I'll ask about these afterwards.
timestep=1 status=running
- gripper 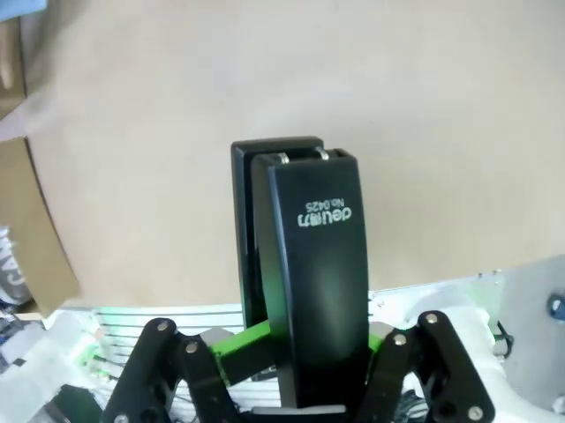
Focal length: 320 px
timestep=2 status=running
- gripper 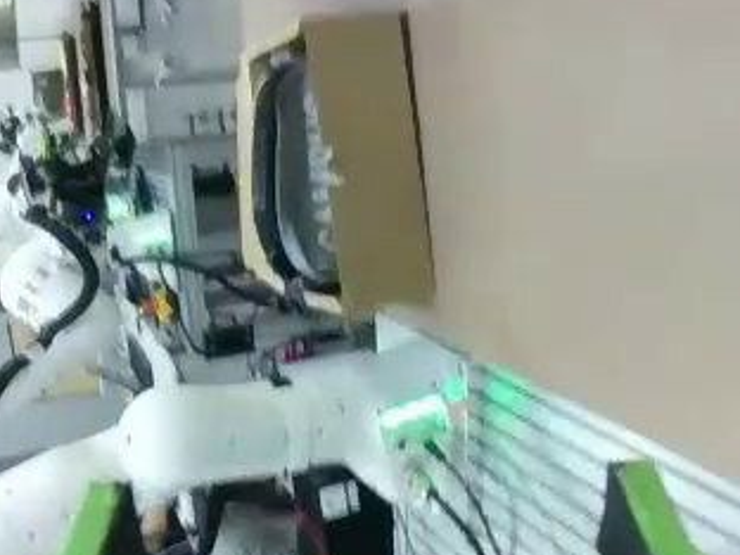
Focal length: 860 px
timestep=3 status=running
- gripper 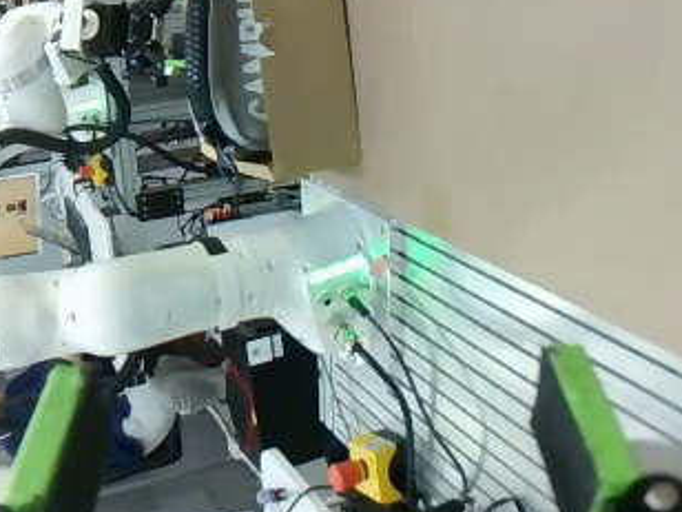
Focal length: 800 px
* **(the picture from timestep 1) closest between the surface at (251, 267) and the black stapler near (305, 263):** The black stapler near (305, 263).
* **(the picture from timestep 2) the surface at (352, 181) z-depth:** 26.7 in.
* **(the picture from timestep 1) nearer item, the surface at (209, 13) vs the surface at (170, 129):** The surface at (209, 13).
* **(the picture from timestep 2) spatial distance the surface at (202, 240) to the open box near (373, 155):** 77.2 in.
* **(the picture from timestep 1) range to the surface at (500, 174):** 10.7 in.
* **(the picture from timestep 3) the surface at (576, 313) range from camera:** 27.1 in.
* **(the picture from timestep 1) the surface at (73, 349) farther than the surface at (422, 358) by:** 18.1 in.
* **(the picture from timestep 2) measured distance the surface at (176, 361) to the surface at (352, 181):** 74.5 in.
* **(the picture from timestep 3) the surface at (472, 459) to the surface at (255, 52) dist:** 20.3 in.
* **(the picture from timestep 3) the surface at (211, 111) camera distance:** 28.8 in.
